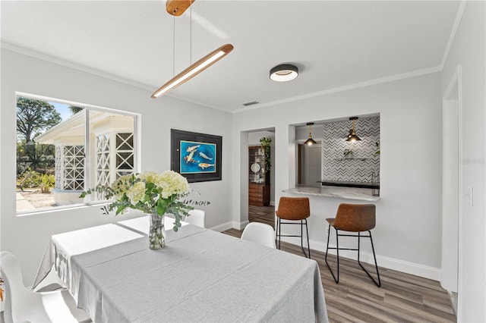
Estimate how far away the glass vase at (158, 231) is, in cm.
165.8
